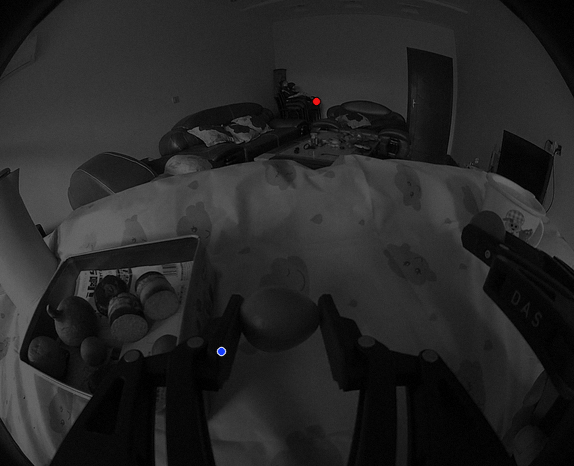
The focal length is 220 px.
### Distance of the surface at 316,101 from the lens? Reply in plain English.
I'd say 345 centimeters.

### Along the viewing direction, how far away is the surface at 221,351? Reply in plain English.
Close to 7 centimeters.

